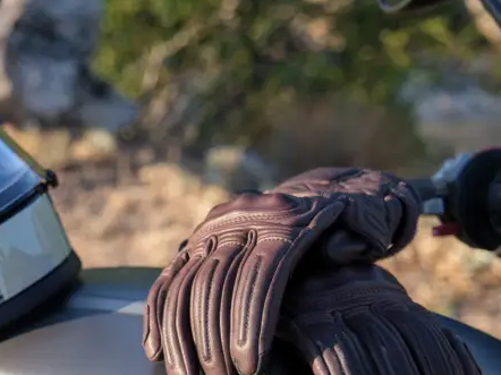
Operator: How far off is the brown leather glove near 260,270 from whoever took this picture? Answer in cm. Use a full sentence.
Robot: Along the camera's viewing axis, the brown leather glove near 260,270 is 85.8 centimetres out.
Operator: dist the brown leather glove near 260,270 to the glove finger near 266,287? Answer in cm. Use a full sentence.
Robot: The segment joining the brown leather glove near 260,270 and the glove finger near 266,287 has a length of 1.4 centimetres.
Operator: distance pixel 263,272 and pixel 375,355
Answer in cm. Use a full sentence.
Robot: Pixel 375,355 lies at a distance from pixel 263,272 of about 9.1 centimetres.
